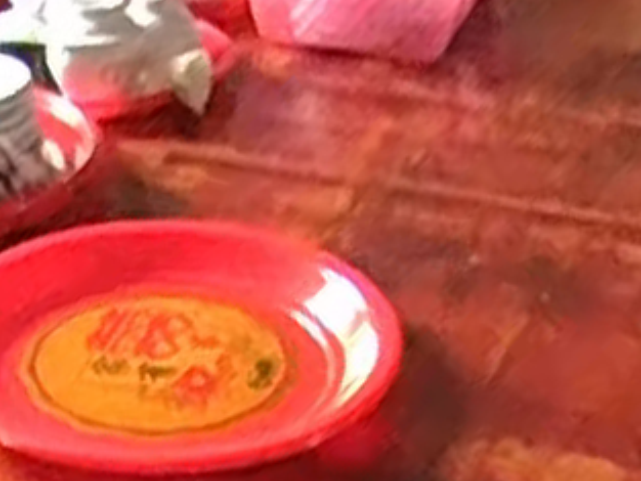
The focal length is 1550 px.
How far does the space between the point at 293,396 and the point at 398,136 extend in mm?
372

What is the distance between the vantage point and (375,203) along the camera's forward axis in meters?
1.014

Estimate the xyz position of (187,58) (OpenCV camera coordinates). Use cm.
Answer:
(-10.1, -13.7, 117.7)

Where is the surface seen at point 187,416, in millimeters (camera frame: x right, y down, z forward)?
(-70, 93, 817)

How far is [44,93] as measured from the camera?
45.86 inches

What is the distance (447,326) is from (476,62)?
0.469 meters

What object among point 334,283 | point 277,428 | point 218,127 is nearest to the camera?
point 277,428

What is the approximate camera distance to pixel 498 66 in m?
1.370

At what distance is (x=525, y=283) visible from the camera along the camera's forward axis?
0.941 meters

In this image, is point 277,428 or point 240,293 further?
point 240,293

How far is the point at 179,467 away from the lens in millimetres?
776

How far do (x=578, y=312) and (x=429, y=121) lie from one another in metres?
0.231

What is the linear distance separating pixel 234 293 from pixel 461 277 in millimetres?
142

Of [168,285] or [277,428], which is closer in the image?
[277,428]

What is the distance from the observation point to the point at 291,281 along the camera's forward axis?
922mm

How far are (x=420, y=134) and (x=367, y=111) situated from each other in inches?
2.57

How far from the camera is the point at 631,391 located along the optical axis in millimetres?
910

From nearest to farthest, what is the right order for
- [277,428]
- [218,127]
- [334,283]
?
[277,428], [334,283], [218,127]

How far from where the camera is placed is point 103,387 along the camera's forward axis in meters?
0.835

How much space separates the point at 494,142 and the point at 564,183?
7.0 cm

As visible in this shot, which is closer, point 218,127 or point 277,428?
point 277,428

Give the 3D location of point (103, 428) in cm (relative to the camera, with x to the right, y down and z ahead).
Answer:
(-11.4, 9.9, 80.7)

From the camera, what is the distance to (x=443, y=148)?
113.4cm
